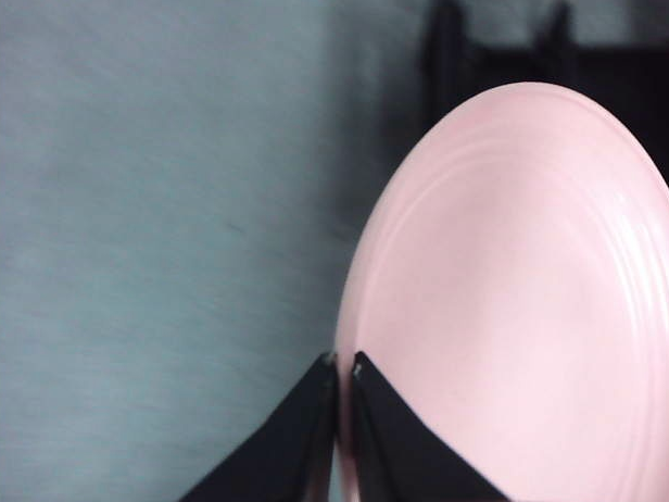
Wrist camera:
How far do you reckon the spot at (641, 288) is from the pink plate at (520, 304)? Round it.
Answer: 8cm
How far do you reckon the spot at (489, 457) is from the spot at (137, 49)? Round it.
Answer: 36cm
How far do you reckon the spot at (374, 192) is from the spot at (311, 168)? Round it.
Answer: 5cm
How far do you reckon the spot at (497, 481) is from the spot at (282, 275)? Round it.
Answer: 20cm
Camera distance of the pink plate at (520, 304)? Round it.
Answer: 19cm
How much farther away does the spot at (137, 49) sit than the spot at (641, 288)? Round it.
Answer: 15cm
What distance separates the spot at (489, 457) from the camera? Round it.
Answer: 18cm
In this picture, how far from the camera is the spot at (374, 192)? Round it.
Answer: 35cm
